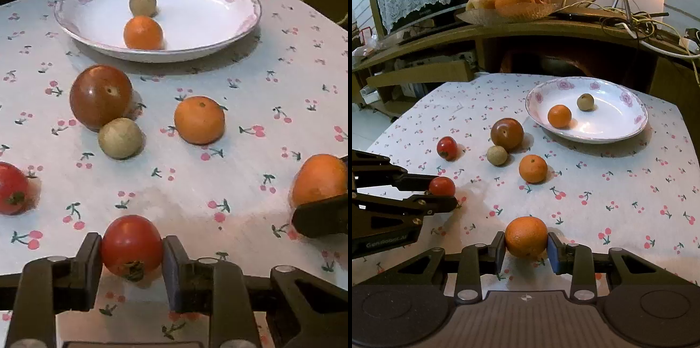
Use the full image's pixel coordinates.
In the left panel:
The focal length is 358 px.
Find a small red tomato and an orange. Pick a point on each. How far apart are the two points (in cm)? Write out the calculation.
Small red tomato: at (130, 245), depth ≈ 14.0 cm
Orange: at (199, 119), depth ≈ 21.5 cm
Offset in the image plane ≈ 7.2 cm
Depth offset = 21.5 - 14.0 = 7.5 cm
Total distance = √(offset in the image plane² + depth offset²) = √(7.2² + 7.5²) = 10.4 cm
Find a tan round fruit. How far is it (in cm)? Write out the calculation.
Position in the image: (120, 139)
Edges: (101, 150), (140, 129)
Span in the image = √((140 - 101)² + (150 - 129)²) = 44 px
True span ≈ 2.6 cm
Distance = focal length · true span / span in the image = 358 · 2.6 / 44 = 21.2 cm
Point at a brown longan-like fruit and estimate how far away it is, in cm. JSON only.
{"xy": [143, 1], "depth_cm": 30.9}
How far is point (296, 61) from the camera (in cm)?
27.8
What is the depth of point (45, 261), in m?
0.103
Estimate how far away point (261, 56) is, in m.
0.287
